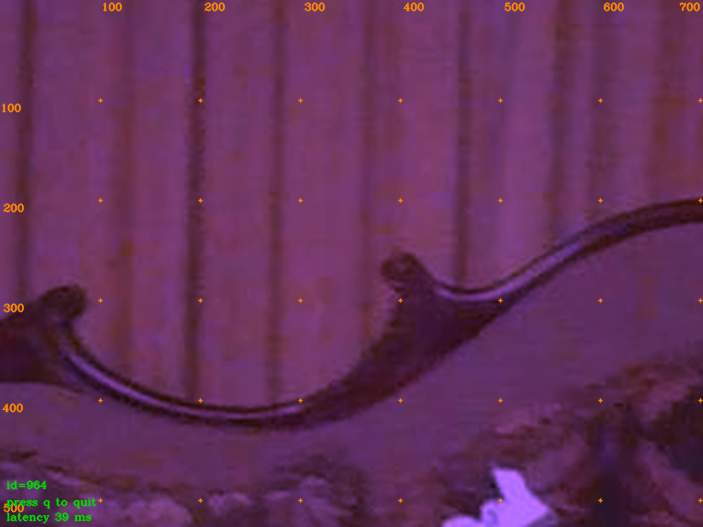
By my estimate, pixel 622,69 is 7.0 ft from the camera.
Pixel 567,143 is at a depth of 7.0 ft.
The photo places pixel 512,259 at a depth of 7.0 ft.
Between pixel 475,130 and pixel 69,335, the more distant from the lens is pixel 475,130.
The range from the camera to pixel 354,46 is 7.2 ft.
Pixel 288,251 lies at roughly 7.3 ft from the camera.
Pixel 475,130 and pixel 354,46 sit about 1.0 ft from each other.
